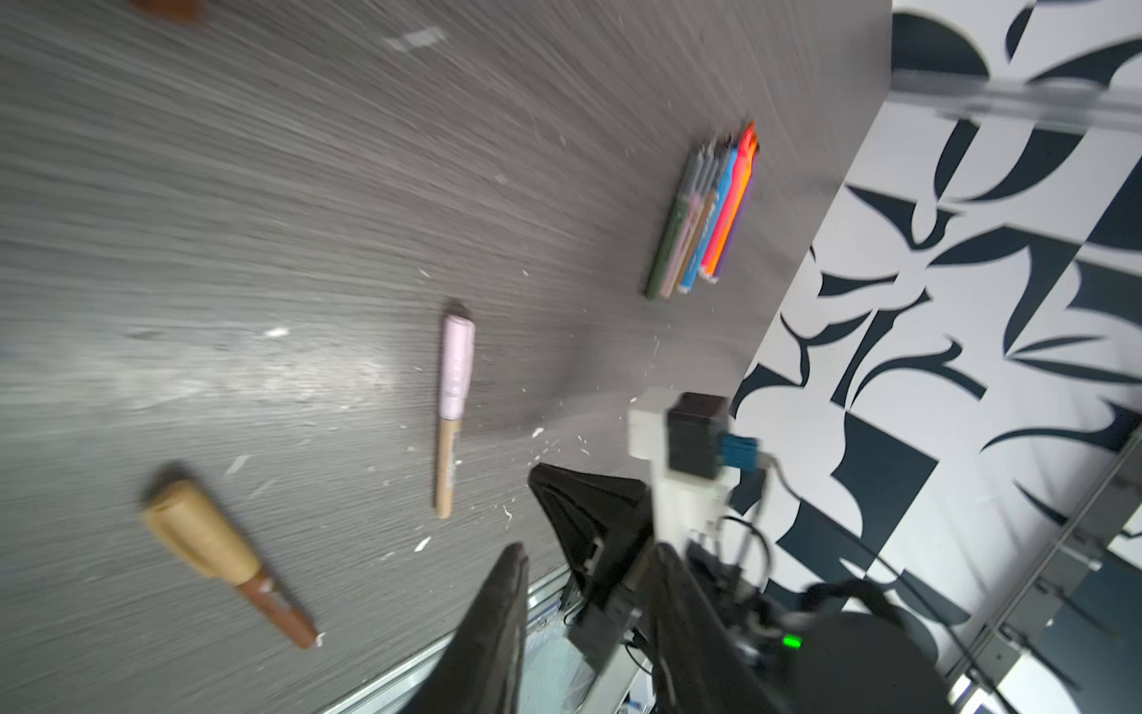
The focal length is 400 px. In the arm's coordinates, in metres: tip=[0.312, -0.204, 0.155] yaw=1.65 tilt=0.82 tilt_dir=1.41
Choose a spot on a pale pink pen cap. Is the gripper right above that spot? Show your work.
Pale pink pen cap: at (458, 328)
Going straight down, the gripper lands at: (347, 325)
Gap right in the picture ~ 0.047 m
Gap up in the picture ~ -0.023 m
Picture right, in the arm's axes = (cos(yaw), sin(yaw)) = (cos(1.65), sin(1.65)) = (-0.079, 0.997)
Picture up, in the arm's axes = (-sin(yaw), cos(yaw)) = (-0.997, -0.079)
Move = gap right * picture right + gap up * picture up = 0.047 * (-0.079, 0.997) + (-0.023) * (-0.997, -0.079) = (0.019, 0.049) m
Goal = tip + move = (0.312, -0.204) + (0.019, 0.049) = (0.331, -0.155) m
Length of the move = sqrt(0.019**2 + 0.049**2) = 0.053 m
Lined up (within 0.02 m)? 0.053 >= 0.02, so no
